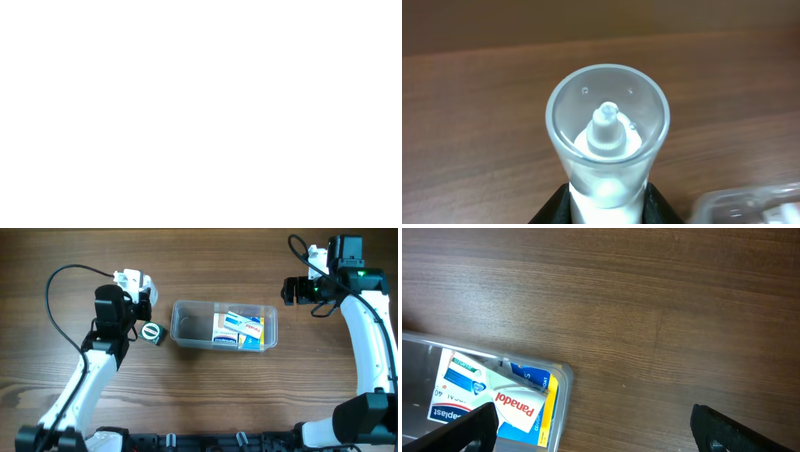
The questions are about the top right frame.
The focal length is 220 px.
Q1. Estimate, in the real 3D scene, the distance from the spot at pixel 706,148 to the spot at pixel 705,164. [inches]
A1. ~1.0 in.

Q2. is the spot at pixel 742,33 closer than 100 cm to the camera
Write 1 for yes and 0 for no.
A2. 1

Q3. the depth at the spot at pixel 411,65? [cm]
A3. ~39.3 cm.

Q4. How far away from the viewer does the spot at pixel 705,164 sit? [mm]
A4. ~300 mm.

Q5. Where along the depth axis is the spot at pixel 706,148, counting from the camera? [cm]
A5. ~31.4 cm.

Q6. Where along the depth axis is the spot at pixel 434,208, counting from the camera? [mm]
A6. ~260 mm.

